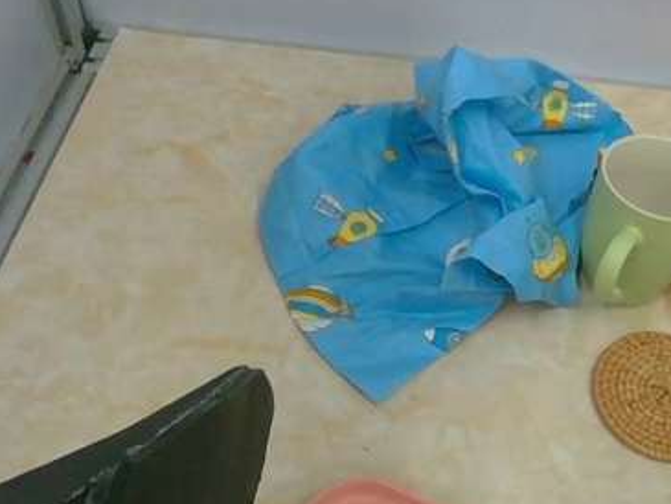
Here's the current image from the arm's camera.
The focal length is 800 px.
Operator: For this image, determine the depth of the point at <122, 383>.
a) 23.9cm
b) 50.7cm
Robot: b) 50.7cm
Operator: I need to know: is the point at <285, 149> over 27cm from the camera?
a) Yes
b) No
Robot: a) Yes
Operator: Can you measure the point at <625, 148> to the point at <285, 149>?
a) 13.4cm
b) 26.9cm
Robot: b) 26.9cm
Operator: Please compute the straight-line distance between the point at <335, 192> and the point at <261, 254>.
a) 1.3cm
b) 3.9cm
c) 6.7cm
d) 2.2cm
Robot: c) 6.7cm
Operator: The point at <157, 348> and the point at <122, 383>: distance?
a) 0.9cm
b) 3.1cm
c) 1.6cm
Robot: b) 3.1cm
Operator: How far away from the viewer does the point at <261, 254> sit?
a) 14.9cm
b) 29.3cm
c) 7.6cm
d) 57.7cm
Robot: d) 57.7cm
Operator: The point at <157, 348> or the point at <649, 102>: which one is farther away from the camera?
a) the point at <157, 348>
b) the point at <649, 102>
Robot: b) the point at <649, 102>
